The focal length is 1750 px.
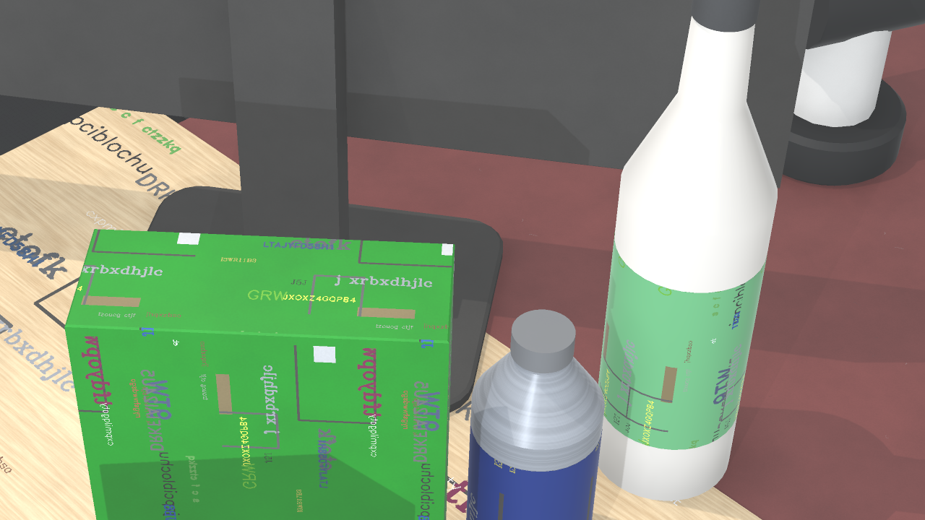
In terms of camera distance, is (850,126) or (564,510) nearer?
(564,510)

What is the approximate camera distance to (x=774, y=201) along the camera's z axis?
83.8 cm

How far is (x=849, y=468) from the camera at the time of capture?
96.4 centimetres

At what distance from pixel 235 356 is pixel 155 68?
27.1 cm

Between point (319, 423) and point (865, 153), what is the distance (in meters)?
0.514

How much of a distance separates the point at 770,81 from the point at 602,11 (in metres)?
0.094

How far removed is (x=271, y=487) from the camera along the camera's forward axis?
793 mm

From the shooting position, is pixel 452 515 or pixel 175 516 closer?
pixel 175 516

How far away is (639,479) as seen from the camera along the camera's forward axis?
935mm

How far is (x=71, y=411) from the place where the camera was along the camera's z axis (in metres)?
0.980

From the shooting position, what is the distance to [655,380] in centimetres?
88.6

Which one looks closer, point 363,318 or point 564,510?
point 363,318

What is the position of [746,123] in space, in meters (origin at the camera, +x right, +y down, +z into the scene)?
(0.132, -0.063, 0.813)

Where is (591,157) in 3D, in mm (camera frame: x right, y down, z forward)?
(70, -56, 948)

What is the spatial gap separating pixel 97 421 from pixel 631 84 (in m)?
0.330

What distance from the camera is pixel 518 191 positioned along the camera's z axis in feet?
3.750

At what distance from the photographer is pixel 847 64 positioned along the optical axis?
1115 millimetres
